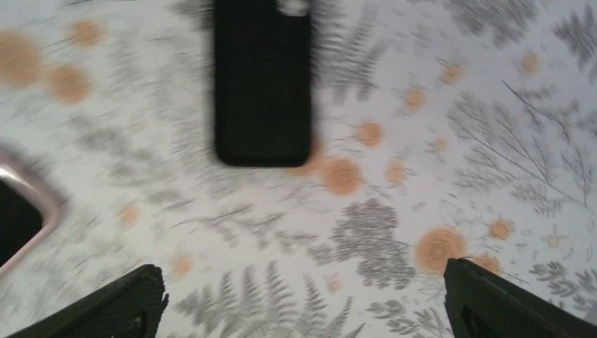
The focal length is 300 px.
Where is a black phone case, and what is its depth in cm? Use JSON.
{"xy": [262, 84], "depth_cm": 22.5}
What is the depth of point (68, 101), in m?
0.222
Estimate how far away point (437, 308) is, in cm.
25.7
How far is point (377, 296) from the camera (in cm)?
25.3
